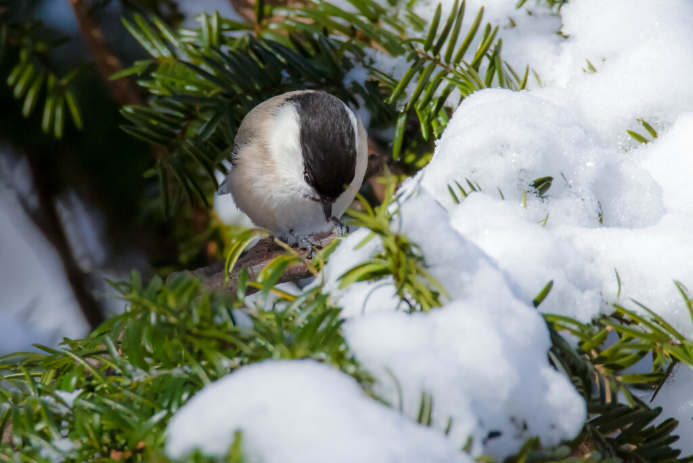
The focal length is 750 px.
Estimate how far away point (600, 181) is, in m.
0.204
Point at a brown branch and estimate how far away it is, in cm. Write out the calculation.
Pixel: (257, 266)
Edges: (168, 278), (333, 238)
Size in pixels = √((333 - 168)² + (278 - 238)²) = 170 px
Real size ≈ 6.1 cm
Distance from the camera = focal length · real size / size in pixels = 750 · 6.1 / 170 = 26.9 cm
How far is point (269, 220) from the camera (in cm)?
37.7
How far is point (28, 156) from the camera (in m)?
0.361
